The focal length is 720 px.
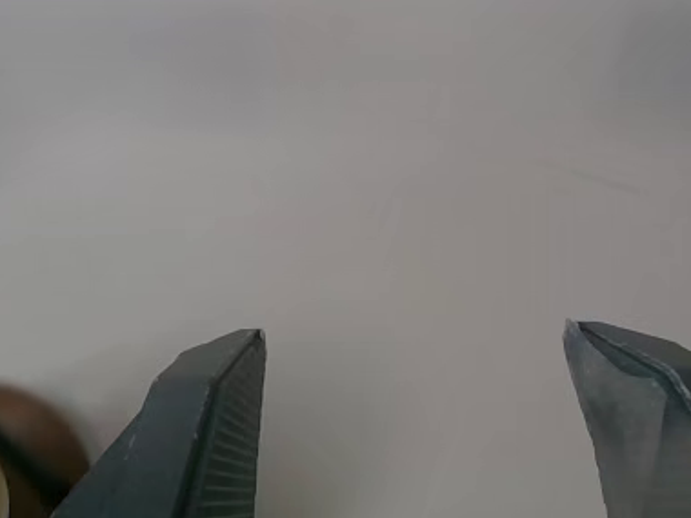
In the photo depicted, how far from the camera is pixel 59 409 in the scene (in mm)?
233

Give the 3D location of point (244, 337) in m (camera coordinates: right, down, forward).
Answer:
(-0.013, 0.010, 0.091)

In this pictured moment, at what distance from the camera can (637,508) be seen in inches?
3.02

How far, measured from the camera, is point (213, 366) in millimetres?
78

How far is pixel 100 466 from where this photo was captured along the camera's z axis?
0.218 feet

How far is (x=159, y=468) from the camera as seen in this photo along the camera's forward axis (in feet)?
0.211

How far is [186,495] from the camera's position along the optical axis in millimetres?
62

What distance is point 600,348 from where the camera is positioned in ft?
0.290

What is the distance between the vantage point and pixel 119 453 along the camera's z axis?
0.220 ft

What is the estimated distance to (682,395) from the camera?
70 millimetres
